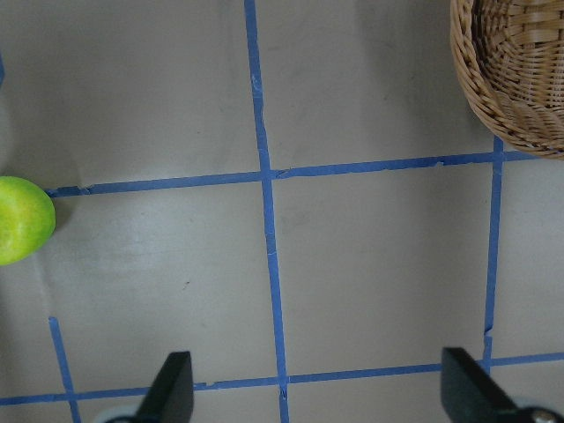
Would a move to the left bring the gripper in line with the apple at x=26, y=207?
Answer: Yes.
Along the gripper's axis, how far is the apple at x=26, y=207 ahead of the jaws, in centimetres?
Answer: 20.9 cm.
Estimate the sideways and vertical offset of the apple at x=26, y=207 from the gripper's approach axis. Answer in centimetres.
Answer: Left 24.2 cm / up 3.8 cm.
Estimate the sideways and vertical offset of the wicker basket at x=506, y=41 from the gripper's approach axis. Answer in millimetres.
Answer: Right 193 mm / up 189 mm.
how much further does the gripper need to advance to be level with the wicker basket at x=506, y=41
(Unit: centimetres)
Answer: 24.0 cm.
